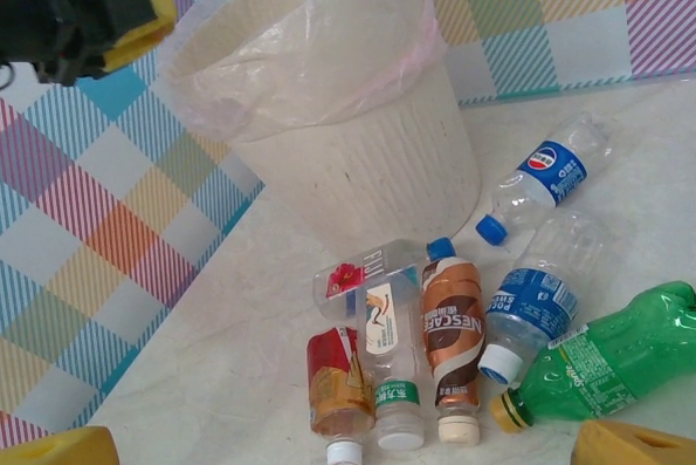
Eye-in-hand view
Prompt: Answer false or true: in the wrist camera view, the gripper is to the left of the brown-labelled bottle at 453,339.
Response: true

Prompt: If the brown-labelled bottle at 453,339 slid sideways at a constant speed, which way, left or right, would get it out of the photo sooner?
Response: right

